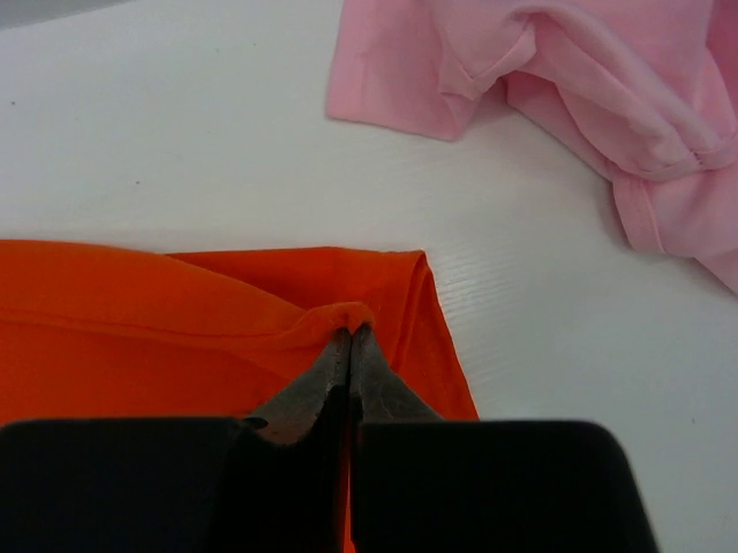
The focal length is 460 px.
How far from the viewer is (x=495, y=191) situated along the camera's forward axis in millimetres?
224

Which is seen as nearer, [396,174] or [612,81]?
[612,81]

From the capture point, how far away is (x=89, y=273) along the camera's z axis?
0.176 metres

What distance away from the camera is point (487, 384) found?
0.707 ft

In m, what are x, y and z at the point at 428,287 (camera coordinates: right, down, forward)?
(0.026, 0.003, 0.211)

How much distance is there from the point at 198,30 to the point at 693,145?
22.7 centimetres

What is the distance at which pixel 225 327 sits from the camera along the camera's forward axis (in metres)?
0.174

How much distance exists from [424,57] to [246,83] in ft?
0.285

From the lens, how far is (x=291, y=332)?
166 mm

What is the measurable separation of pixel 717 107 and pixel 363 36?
157 millimetres

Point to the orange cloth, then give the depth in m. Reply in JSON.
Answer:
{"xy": [174, 334], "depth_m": 0.175}

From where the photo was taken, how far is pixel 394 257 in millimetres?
204

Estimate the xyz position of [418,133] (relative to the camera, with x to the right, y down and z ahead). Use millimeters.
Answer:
(23, -72, 223)

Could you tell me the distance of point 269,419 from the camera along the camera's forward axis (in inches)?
3.02

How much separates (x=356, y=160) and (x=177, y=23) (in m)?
0.111

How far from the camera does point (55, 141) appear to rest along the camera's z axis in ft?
0.687

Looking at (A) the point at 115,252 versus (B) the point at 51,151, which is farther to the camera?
(B) the point at 51,151
